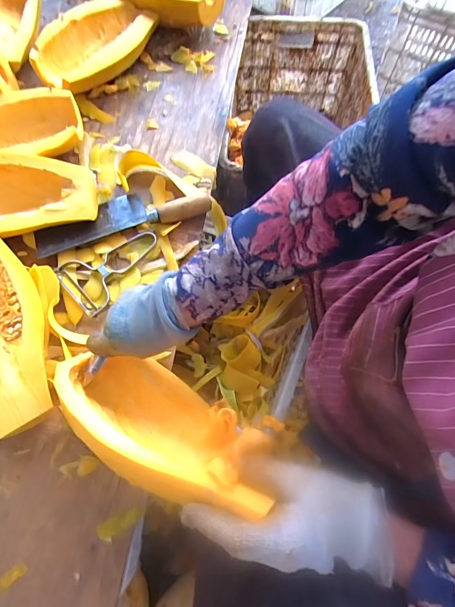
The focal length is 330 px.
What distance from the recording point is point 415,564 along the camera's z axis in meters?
0.26

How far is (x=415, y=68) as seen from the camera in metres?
0.96

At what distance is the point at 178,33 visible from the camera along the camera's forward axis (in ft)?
2.20

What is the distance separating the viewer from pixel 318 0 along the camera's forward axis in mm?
1229

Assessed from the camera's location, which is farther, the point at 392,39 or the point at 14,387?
the point at 392,39

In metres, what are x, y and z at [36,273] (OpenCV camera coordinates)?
(-0.267, -0.042, 0.457)

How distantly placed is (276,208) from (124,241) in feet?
0.94

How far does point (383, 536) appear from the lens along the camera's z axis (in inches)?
10.52

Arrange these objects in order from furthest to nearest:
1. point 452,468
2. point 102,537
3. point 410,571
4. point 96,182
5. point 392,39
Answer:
point 392,39 > point 96,182 > point 102,537 > point 410,571 > point 452,468

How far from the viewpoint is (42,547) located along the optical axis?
365 millimetres

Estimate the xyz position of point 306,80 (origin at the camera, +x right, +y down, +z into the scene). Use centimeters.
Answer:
(24.3, -68.7, 101.2)

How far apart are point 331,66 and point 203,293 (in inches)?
39.36

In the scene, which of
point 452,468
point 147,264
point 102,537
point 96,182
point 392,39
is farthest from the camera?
point 392,39

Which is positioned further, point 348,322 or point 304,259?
point 348,322

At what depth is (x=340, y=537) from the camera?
265mm

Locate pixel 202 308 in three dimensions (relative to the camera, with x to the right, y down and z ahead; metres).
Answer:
(-0.026, 0.005, 0.334)

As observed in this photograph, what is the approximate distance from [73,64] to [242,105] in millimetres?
600

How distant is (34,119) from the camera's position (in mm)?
542

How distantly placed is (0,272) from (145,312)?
0.722 ft

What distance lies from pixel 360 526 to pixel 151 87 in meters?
0.75

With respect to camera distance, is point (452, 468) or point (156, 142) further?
point (156, 142)

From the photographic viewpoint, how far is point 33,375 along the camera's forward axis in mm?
392

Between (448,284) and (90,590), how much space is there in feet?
1.50
